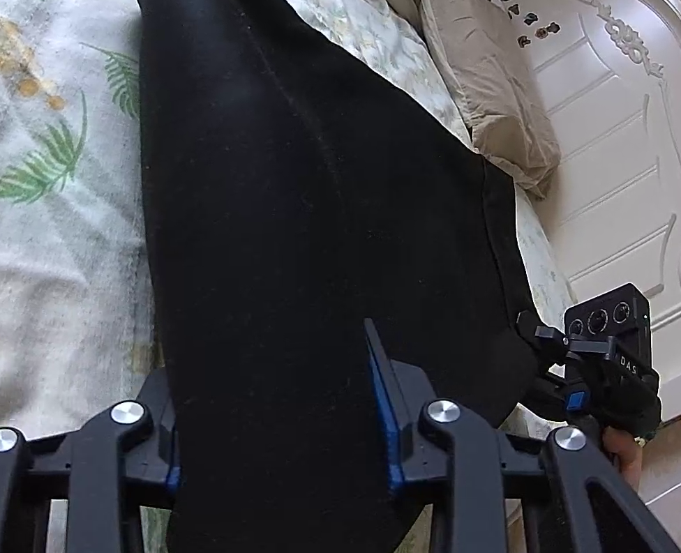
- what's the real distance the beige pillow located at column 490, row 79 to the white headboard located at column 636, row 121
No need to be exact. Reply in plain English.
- From the beige pillow located at column 490, row 79 to the white headboard located at column 636, row 121 it is 437 millimeters.
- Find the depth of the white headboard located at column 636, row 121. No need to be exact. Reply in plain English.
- Looking through the camera, the white headboard located at column 636, row 121 is about 785 millimeters away.
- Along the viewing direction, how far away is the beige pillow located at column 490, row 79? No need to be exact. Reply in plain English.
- From the lens, the beige pillow located at column 490, row 79 is about 691 millimeters away.
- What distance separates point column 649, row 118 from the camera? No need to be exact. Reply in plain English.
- The camera sees point column 649, row 118 at a depth of 763 millimeters.
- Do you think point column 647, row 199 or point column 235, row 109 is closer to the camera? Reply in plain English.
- Of point column 647, row 199 and point column 235, row 109, the camera is closer to point column 235, row 109.
